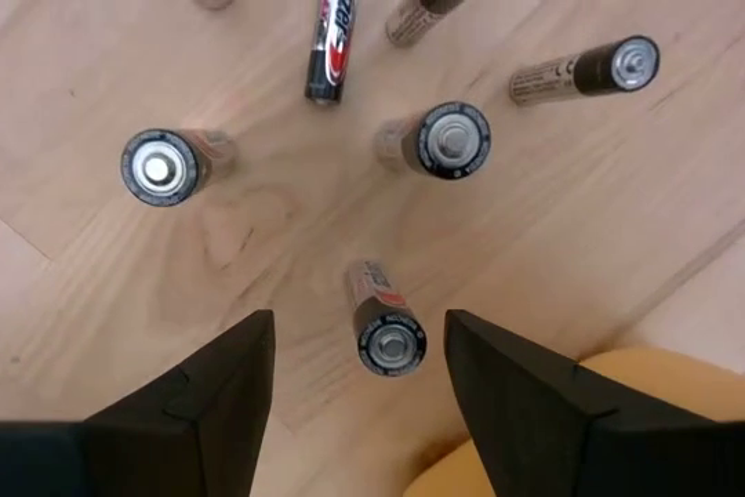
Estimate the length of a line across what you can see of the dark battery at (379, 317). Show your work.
Actual size ~ 1.2 cm
Edge pixels: (354, 322), (411, 313)
Size in the image = sqrt((411 - 354)**2 + (322 - 313)**2) = 58 px
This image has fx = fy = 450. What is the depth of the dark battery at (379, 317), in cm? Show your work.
Depth = focal length * actual size / size in the image = 450 * 1.2 / 58 = 9.3 cm
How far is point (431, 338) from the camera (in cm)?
14.2
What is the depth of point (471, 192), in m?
0.131
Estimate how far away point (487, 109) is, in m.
0.126
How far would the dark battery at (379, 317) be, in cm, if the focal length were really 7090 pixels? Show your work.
Depth = focal length * actual size / size in the image = 7090 * 1.2 / 58 = 146.7 cm
